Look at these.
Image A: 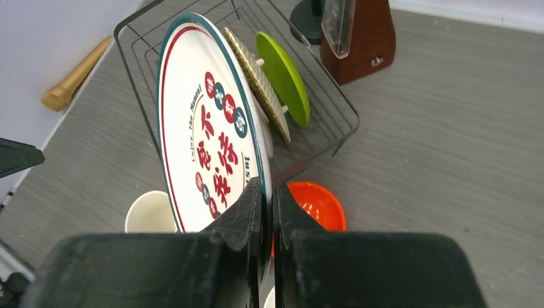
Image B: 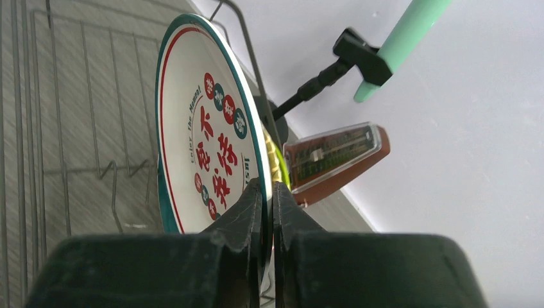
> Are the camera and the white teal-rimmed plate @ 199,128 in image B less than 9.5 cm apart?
no
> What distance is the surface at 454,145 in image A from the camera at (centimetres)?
39.9
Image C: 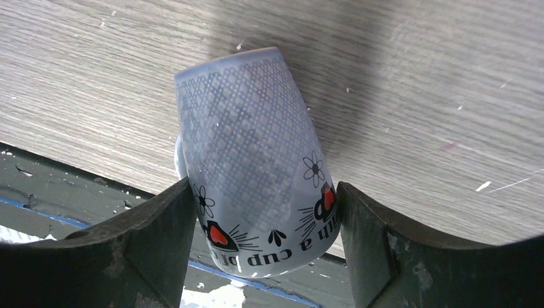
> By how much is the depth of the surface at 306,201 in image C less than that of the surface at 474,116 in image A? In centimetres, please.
28.7
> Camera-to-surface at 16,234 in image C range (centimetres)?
28.1
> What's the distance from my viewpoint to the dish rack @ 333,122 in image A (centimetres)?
45.5
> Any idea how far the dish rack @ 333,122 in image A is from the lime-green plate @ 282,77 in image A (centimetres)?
13.4
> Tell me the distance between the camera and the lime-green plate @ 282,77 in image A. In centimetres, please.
36.6
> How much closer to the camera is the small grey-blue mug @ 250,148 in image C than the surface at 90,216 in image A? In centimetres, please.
40.1
